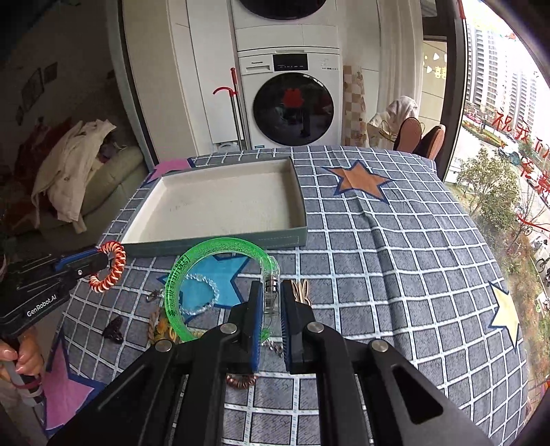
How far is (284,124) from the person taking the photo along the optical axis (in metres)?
1.19

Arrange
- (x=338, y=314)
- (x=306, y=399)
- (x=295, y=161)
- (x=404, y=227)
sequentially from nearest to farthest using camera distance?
(x=306, y=399), (x=338, y=314), (x=404, y=227), (x=295, y=161)

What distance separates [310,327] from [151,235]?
1.116 feet

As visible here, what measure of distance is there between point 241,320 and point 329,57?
4.445 ft

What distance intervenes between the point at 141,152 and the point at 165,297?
127.3 centimetres

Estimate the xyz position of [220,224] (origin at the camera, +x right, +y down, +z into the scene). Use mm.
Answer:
(-77, -15, 327)

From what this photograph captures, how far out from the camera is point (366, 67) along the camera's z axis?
96.9cm

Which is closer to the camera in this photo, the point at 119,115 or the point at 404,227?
the point at 404,227

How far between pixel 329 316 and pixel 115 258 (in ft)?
0.75

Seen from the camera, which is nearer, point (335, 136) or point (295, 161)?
point (295, 161)

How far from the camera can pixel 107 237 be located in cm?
34.6

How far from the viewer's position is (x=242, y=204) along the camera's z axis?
35.7 cm

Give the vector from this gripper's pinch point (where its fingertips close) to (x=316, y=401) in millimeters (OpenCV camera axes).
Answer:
(42, 119, 19)

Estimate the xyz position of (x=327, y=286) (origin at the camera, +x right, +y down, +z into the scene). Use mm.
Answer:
(68, 62, 237)

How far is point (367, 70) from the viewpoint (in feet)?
3.23

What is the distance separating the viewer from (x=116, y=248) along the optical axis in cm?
17.0

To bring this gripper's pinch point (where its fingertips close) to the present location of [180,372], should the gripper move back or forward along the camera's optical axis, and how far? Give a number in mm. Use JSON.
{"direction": "back", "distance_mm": 72}

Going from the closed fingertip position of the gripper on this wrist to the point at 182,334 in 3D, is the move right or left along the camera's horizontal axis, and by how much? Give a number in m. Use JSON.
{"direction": "left", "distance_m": 0.052}

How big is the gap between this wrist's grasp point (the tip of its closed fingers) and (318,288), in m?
0.12

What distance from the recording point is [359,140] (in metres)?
1.27

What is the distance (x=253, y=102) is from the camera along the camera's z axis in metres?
1.09

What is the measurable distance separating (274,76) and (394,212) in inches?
43.41

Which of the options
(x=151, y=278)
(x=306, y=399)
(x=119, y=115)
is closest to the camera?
(x=306, y=399)

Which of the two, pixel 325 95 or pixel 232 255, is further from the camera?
pixel 325 95

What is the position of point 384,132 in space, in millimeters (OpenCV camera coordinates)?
(553, -489, 821)

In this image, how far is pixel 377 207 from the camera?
0.33 m

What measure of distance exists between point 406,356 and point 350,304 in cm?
9.3
